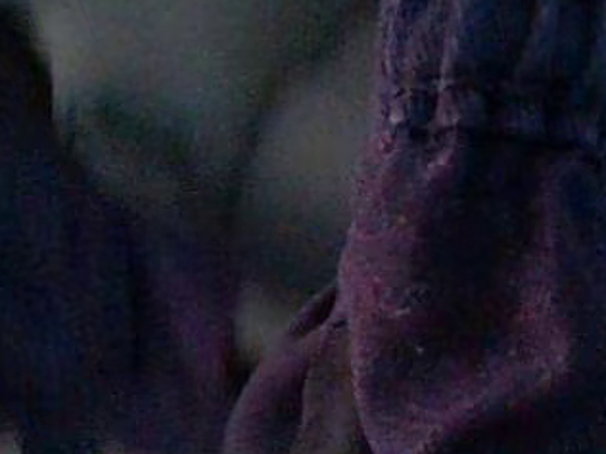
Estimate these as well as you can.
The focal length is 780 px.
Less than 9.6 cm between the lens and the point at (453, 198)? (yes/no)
yes
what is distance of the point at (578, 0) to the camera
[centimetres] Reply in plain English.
The depth of the point at (578, 0) is 6.6 cm.
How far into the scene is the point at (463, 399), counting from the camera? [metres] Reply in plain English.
In camera coordinates, the point at (463, 399) has a depth of 0.055 m.
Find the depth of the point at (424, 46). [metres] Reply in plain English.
The point at (424, 46) lies at roughly 0.067 m from the camera.
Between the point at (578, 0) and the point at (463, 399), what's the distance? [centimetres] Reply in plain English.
Straight-line distance, the point at (578, 0) to the point at (463, 399): 3.5 cm.
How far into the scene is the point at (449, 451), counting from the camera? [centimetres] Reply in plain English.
The z-distance from the camera to the point at (449, 451) is 5.5 cm.
